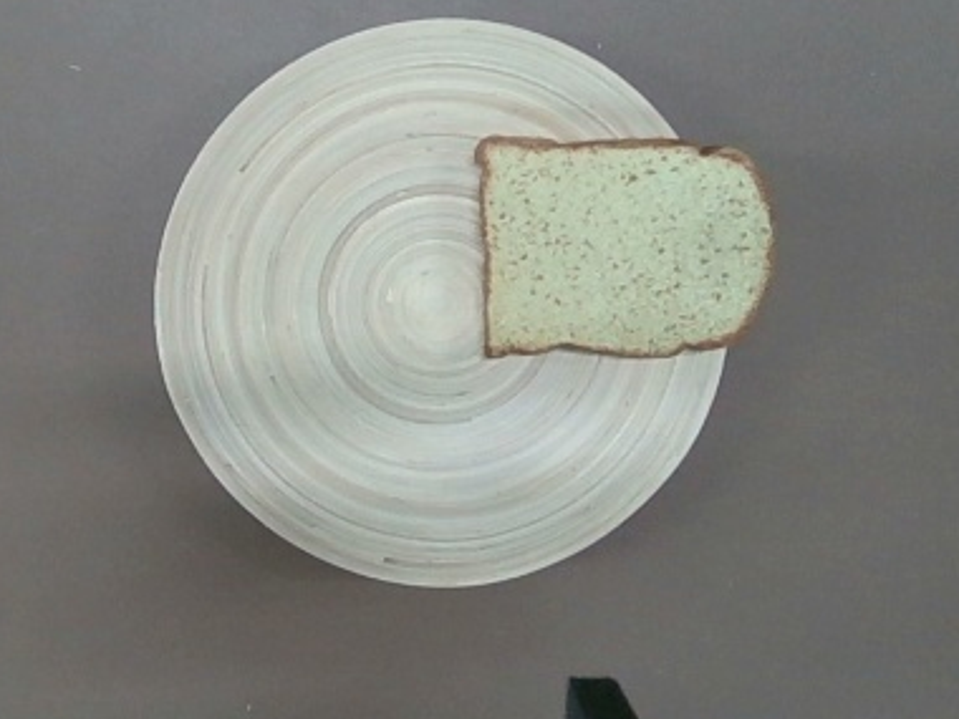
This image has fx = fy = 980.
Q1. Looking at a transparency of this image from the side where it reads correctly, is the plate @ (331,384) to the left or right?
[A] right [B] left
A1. [B] left

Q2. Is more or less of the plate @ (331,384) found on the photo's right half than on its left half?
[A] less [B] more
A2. [A] less

